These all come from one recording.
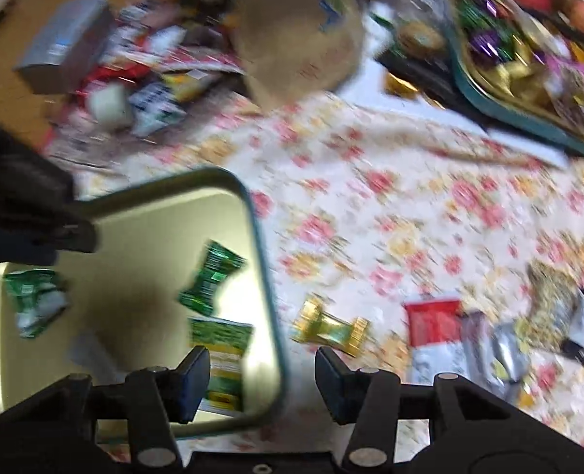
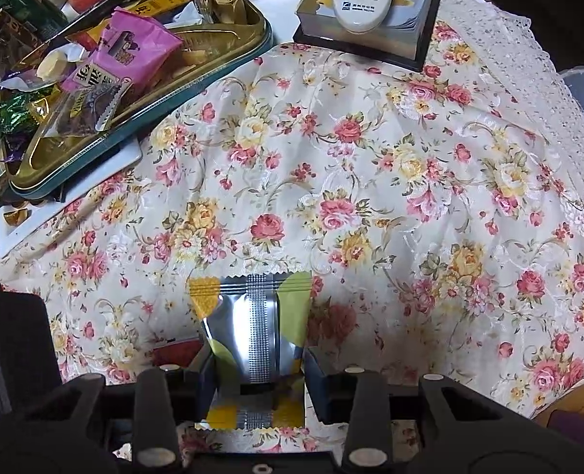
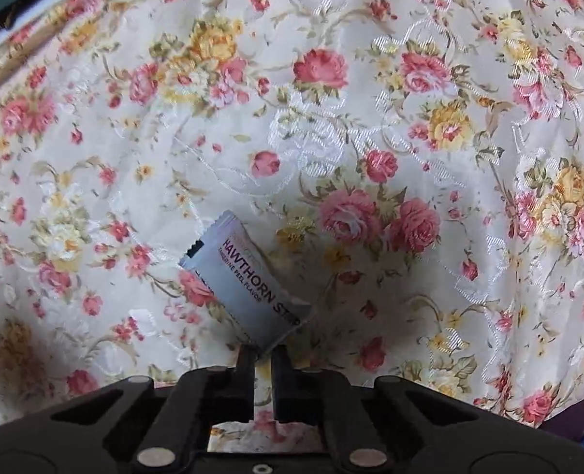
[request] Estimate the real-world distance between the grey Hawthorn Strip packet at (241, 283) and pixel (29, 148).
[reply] ~7in
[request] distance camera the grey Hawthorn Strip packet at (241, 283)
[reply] 6in.
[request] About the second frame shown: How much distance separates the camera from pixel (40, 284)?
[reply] It's 13in away.
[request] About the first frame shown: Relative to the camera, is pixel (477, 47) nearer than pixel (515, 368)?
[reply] No.
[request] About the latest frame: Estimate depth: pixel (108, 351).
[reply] The camera is 7in from pixel (108, 351).
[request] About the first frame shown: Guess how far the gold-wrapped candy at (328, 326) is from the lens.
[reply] Approximately 10in.
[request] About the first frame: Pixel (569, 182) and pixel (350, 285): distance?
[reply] That's roughly 10in.
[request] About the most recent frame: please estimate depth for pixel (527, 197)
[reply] I'd say 7in.
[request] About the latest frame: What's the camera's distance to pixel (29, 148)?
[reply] Roughly 7in.
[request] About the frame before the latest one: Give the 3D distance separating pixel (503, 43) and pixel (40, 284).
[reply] roughly 22in
